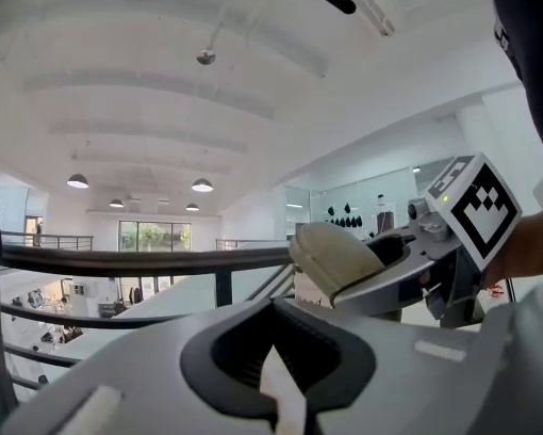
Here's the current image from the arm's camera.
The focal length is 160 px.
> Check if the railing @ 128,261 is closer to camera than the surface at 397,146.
yes
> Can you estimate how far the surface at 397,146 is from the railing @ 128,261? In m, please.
4.17 m
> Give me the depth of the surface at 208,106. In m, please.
2.92 m
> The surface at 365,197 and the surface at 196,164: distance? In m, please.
5.30 m
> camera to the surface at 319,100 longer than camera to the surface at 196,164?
no
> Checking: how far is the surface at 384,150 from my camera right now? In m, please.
3.01 m
